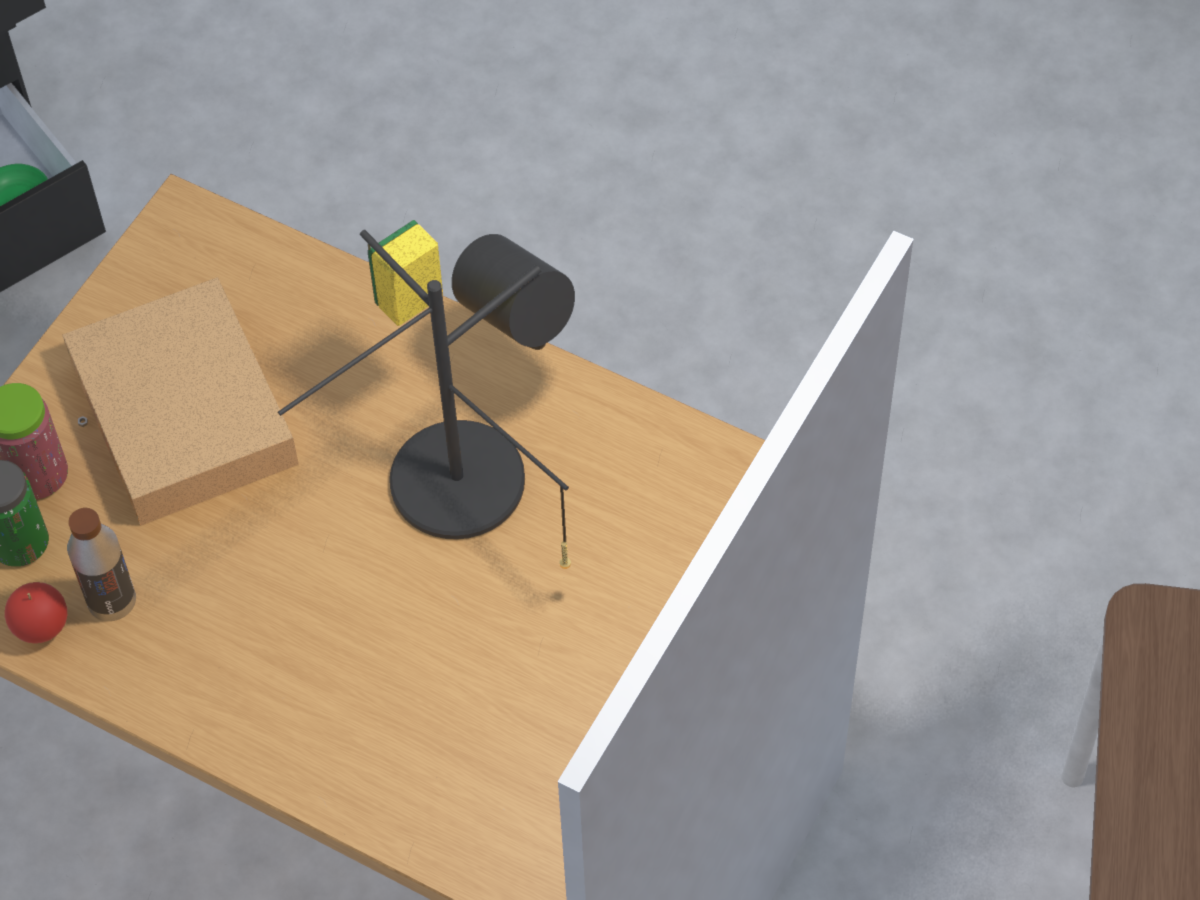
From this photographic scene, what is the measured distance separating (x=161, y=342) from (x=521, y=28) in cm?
136.7

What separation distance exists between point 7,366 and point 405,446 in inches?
44.36

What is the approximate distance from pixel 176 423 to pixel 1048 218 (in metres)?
1.549

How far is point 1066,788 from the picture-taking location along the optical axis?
3.425 m

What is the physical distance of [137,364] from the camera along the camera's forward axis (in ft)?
9.432

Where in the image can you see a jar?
[31,439]

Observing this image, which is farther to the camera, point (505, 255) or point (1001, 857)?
point (1001, 857)

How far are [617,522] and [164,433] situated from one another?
1.576 feet

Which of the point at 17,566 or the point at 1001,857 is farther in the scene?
the point at 1001,857

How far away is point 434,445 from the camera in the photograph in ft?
9.390

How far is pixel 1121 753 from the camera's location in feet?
9.658

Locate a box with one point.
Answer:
[180, 400]

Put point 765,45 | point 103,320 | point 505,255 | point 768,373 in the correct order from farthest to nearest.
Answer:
point 765,45 → point 768,373 → point 103,320 → point 505,255

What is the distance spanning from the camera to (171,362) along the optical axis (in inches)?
113.21

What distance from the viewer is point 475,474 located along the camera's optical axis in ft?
9.325

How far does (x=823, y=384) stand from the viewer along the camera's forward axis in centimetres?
240.1

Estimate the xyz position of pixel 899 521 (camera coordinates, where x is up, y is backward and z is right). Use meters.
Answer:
(-0.096, -3.635, 0.401)

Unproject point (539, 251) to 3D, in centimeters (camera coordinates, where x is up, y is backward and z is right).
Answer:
(28.4, -388.3, -8.6)

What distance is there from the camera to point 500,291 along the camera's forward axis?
8.814 ft
